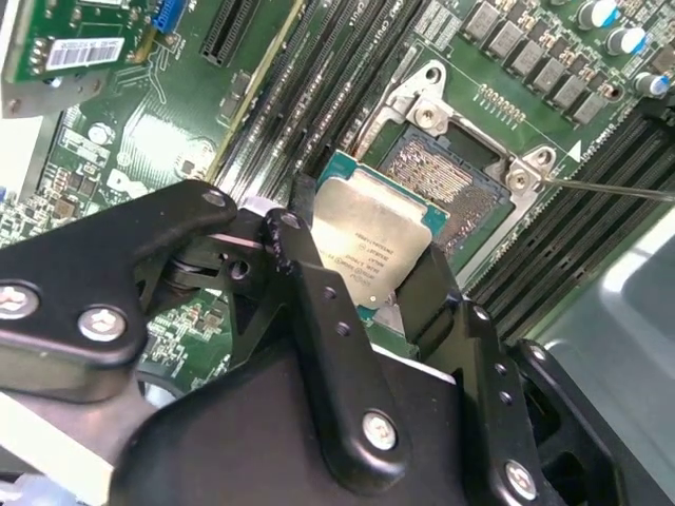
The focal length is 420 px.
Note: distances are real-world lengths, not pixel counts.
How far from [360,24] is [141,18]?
6.9 cm

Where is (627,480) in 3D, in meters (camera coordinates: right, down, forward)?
(0.058, 0.046, 0.083)

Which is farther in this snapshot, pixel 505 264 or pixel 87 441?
pixel 505 264

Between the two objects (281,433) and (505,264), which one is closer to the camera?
(281,433)

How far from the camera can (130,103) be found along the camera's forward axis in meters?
0.152

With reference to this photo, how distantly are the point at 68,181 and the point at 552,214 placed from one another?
198mm

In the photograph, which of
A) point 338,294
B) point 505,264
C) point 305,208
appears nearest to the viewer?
point 338,294

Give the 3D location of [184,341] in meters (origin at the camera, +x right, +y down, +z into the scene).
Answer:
(-0.074, 0.044, 0.204)

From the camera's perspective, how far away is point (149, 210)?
87mm

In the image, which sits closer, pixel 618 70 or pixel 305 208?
pixel 305 208

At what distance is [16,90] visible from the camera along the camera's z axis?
9.0 centimetres

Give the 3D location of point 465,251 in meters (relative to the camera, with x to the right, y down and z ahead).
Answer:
(0.057, 0.000, 0.182)

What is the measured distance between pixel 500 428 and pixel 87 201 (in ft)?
0.558

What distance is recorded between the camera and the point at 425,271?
141mm

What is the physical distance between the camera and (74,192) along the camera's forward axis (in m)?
0.167

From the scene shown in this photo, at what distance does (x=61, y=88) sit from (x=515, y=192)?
0.157 metres

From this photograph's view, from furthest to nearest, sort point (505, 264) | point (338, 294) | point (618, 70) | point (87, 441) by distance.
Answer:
point (505, 264) → point (618, 70) → point (338, 294) → point (87, 441)

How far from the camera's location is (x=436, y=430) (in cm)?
7.6

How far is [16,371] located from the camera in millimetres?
53

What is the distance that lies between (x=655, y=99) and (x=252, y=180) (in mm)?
154

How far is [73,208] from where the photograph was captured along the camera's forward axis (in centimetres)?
16.6

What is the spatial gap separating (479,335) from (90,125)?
0.155m

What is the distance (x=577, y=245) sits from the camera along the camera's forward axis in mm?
182
